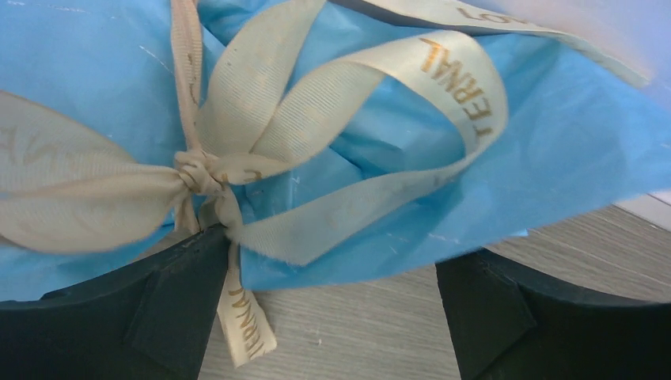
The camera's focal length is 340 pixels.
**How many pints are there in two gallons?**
16 pints

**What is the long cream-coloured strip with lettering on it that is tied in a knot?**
It is a ribbon tied in a bow.

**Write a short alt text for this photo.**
Two dark gripper fingers reach towards a light blue bundle tied with a cream ribbon on a grey wood-look surface.

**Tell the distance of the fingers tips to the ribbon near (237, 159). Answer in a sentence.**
From the fingertips, the distance to the ribbon near (237, 159) comes to 5.5 centimeters.

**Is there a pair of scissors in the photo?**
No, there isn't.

